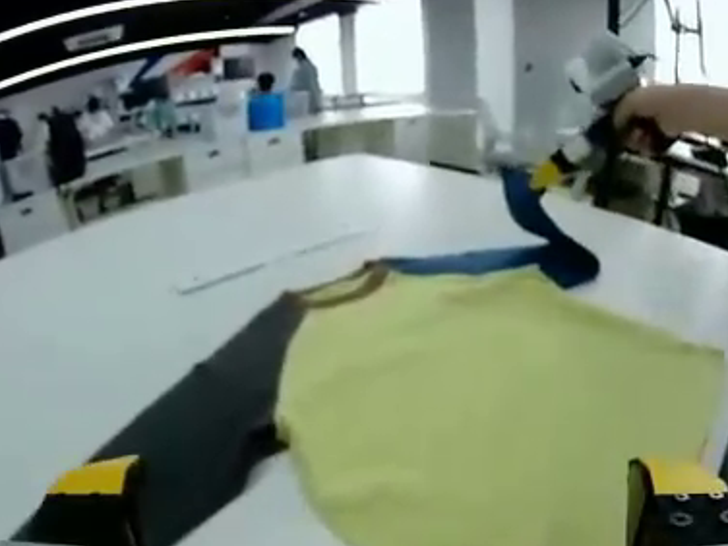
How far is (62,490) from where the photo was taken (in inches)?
2.95

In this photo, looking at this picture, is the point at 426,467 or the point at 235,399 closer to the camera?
the point at 426,467

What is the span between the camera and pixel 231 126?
2343 millimetres

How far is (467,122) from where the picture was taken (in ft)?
10.736

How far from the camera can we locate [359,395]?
0.315 metres

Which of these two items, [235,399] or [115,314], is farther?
[115,314]

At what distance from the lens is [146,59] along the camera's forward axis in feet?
15.759

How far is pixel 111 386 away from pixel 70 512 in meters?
0.329

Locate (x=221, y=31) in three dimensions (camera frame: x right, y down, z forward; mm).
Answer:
(-2192, -3666, 5191)

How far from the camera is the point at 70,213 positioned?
72.88 inches

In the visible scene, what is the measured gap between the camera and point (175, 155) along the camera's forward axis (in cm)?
216.8

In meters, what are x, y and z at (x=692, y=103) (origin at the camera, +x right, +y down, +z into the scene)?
(0.300, -0.163, 0.265)

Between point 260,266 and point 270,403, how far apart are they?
0.926 ft

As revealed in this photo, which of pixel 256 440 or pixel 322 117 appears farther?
pixel 322 117

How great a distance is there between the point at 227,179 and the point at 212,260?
6.364 ft

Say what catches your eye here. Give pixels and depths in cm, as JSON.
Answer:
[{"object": "dark sleeve", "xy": [204, 426], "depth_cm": 29.2}, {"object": "garment", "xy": [504, 417], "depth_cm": 28.1}]

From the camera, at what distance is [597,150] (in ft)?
1.160

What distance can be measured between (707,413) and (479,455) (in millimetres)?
212
